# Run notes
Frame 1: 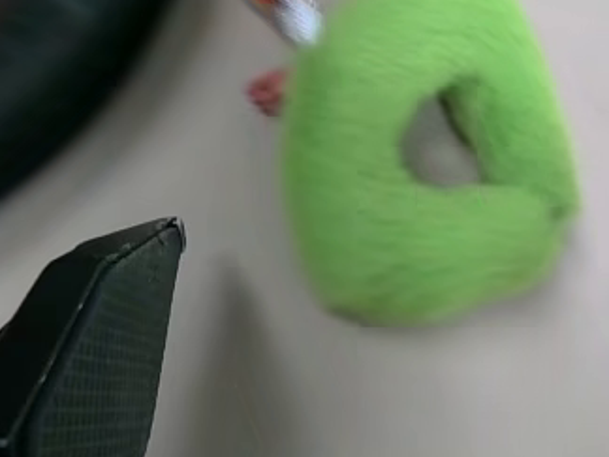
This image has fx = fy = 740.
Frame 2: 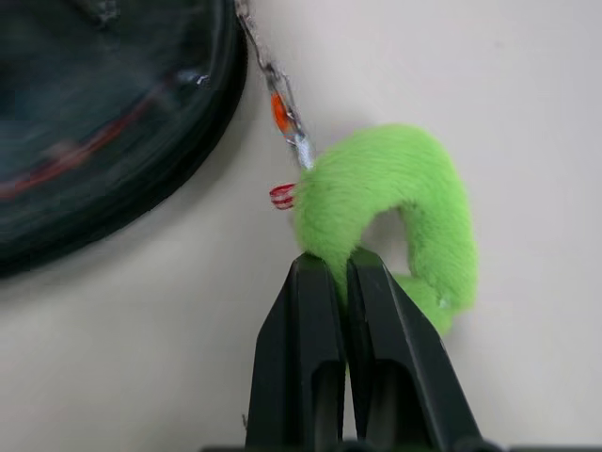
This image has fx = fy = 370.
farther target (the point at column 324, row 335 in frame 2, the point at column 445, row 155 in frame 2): the point at column 445, row 155 in frame 2
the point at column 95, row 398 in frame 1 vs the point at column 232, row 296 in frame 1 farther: the point at column 232, row 296 in frame 1
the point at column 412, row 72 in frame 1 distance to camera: 12.5 cm
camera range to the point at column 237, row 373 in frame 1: 11.8 cm
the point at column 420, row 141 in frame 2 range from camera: 9.9 cm
